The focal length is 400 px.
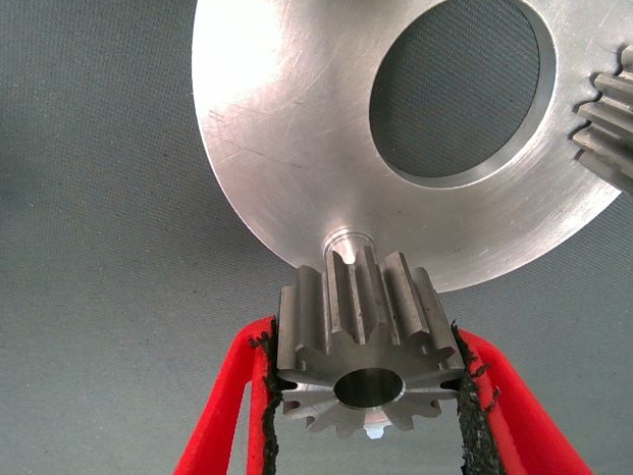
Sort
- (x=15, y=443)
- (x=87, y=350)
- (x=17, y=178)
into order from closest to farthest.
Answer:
(x=17, y=178) → (x=87, y=350) → (x=15, y=443)

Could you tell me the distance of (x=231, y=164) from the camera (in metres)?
0.109

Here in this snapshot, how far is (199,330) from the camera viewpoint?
154 millimetres

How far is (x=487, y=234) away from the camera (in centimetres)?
13.3

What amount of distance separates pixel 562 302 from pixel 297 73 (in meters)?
0.149

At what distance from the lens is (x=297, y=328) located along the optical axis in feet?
0.272

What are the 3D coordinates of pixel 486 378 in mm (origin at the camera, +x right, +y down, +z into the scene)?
(34, 28, 77)

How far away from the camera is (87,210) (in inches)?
4.68

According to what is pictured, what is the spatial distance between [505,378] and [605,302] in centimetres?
13.6

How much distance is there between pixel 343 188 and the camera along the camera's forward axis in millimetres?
117

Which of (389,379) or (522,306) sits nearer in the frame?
(389,379)

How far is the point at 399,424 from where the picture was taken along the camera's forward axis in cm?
9.4

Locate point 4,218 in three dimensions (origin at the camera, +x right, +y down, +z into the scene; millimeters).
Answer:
(-92, -6, 117)

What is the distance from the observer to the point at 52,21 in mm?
92

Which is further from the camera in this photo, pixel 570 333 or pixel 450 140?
pixel 570 333

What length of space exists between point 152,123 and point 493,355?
0.101 metres

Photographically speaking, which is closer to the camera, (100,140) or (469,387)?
(469,387)

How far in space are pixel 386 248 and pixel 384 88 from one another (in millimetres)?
50

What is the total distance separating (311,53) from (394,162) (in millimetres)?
42

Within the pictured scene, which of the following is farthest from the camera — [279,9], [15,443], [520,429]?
[15,443]

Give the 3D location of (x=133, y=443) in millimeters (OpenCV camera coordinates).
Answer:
(-89, 101, 192)

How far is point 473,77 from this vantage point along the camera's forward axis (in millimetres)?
110

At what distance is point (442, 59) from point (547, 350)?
0.153 metres
